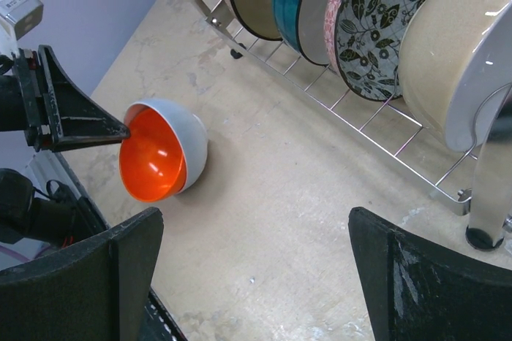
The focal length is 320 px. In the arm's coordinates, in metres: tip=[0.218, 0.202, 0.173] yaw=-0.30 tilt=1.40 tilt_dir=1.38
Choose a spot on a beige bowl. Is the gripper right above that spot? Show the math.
Beige bowl: pixel (469, 36)
Spot straight below the gripper: (357, 270)
Error right in the image ~ 0.107 m
Error up in the image ~ 0.075 m
Image right, in the arm's axes = (cos(yaw), sin(yaw)) = (cos(-0.30), sin(-0.30)) = (0.955, -0.296)
Image up, in the arm's axes = (-sin(yaw), cos(yaw)) = (0.296, 0.955)
Move = error right * image right + error up * image up = 0.107 * (0.955, -0.296) + 0.075 * (0.296, 0.955) = (0.124, 0.040) m
Goal = tip + move = (0.218, 0.202) + (0.124, 0.040) = (0.342, 0.242) m
Length of the move = sqrt(0.124**2 + 0.040**2) = 0.130 m
Lined up (within 0.02 m)? 0.130 >= 0.02, so no
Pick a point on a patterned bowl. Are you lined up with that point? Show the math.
Patterned bowl: pixel (372, 21)
Spot straight below the gripper: (357, 270)
Error right in the image ~ 0.066 m
Error up in the image ~ 0.140 m
Image right, in the arm's axes = (cos(yaw), sin(yaw)) = (cos(-0.30), sin(-0.30)) = (0.955, -0.296)
Image up, in the arm's axes = (-sin(yaw), cos(yaw)) = (0.296, 0.955)
Move = error right * image right + error up * image up = 0.066 * (0.955, -0.296) + 0.140 * (0.296, 0.955) = (0.104, 0.114) m
Goal = tip + move = (0.218, 0.202) + (0.104, 0.114) = (0.322, 0.316) m
Length of the move = sqrt(0.104**2 + 0.114**2) = 0.154 m
Lined up (within 0.02 m)? 0.154 >= 0.02, so no
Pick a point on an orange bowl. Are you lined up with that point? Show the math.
Orange bowl: pixel (153, 164)
Spot straight below the gripper: (357, 270)
Error right in the image ~ -0.227 m
Error up in the image ~ 0.148 m
Image right, in the arm's axes = (cos(yaw), sin(yaw)) = (cos(-0.30), sin(-0.30)) = (0.955, -0.296)
Image up, in the arm's axes = (-sin(yaw), cos(yaw)) = (0.296, 0.955)
Move = error right * image right + error up * image up = -0.227 * (0.955, -0.296) + 0.148 * (0.296, 0.955) = (-0.173, 0.209) m
Goal = tip + move = (0.218, 0.202) + (-0.173, 0.209) = (0.045, 0.411) m
Length of the move = sqrt((-0.173)**2 + 0.209**2) = 0.271 m
Lined up (within 0.02 m)? 0.271 >= 0.02, so no
